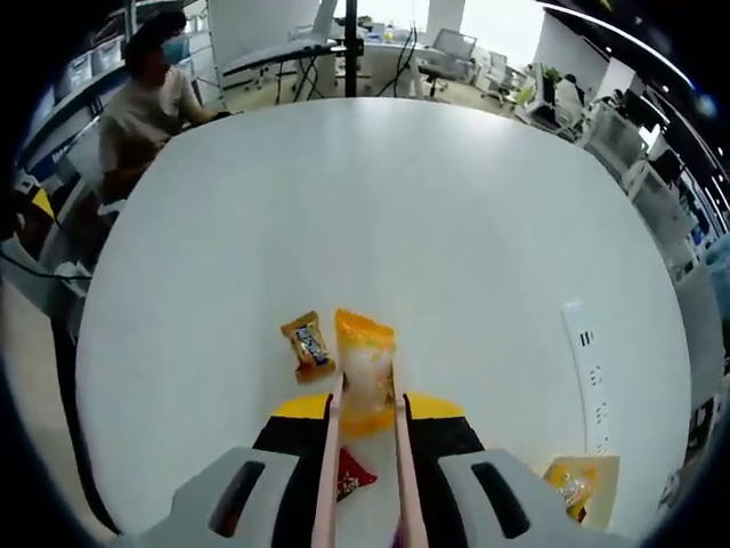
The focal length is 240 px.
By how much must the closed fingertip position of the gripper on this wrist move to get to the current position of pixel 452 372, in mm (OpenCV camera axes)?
(46, 8, 25)

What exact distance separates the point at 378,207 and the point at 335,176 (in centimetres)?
6.5

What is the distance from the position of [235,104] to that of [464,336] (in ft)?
11.81

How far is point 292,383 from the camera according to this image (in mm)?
144

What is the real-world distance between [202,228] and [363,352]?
204 mm

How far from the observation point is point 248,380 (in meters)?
0.14

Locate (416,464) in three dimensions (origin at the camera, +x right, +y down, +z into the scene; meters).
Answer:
(0.014, 0.054, 0.056)

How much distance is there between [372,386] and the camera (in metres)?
0.12

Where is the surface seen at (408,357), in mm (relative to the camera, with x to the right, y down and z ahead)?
(27, 52, 157)

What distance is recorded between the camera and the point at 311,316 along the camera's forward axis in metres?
0.16

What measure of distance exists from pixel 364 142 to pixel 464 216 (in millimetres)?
165

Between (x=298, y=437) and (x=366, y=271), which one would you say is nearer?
(x=298, y=437)

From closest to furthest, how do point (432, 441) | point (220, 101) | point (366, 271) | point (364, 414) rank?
point (432, 441) → point (364, 414) → point (366, 271) → point (220, 101)

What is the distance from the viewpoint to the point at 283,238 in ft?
0.65

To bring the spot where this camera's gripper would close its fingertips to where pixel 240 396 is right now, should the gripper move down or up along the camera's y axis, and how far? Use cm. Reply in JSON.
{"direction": "down", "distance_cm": 2.4}

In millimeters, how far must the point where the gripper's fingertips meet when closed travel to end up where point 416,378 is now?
32

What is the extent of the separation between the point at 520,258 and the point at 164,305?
340 millimetres

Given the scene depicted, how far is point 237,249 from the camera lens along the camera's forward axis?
190 millimetres

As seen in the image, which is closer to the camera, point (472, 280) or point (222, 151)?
point (472, 280)

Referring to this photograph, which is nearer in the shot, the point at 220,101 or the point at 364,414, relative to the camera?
the point at 364,414

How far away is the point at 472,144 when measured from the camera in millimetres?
303

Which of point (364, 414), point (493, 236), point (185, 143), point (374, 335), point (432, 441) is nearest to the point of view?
point (432, 441)

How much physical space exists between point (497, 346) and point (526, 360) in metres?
0.03

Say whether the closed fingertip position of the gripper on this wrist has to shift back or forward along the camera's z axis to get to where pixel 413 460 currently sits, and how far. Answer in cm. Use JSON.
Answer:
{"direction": "back", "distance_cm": 7.0}

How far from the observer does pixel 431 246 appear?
20.2 cm

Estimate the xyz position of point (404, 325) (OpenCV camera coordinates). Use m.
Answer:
(0.025, 0.031, 0.167)

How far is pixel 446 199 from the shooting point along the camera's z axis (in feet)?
0.76
